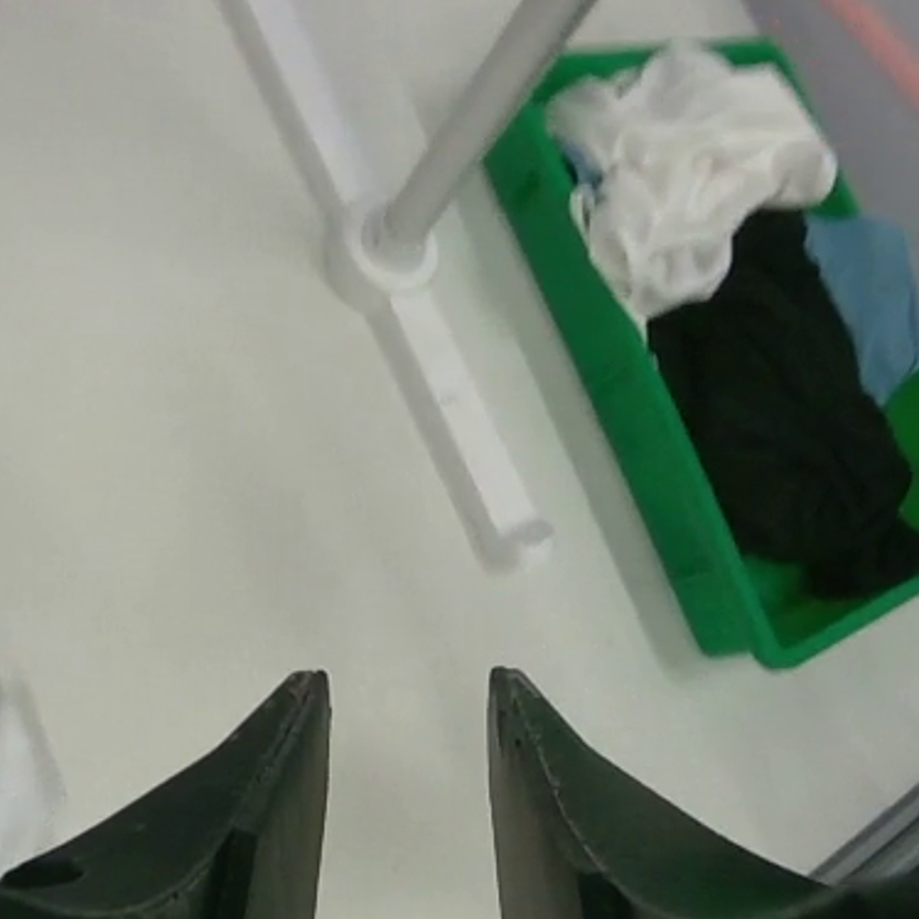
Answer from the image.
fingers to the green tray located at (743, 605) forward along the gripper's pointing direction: 23.3 centimeters
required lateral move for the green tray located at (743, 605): right
